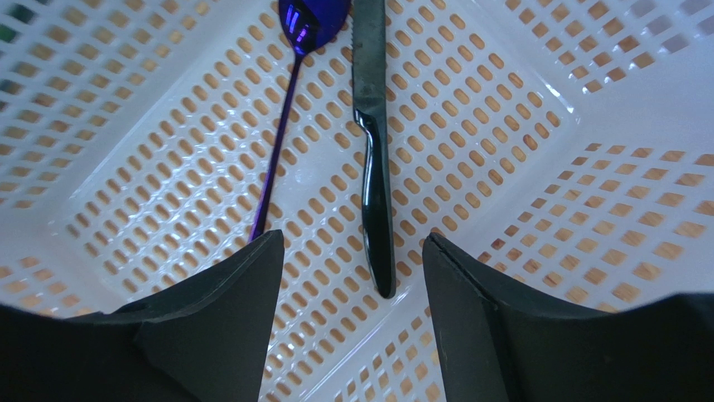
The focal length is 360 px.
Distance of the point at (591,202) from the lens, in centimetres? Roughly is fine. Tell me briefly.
The z-distance from the camera to the point at (591,202) is 17 cm.
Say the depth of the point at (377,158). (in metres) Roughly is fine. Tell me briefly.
The distance from the camera to the point at (377,158) is 0.20 m.
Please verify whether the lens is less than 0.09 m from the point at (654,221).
nope
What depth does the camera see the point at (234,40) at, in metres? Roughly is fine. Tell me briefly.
The camera sees the point at (234,40) at a depth of 0.21 m.
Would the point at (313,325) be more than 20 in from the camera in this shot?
nope
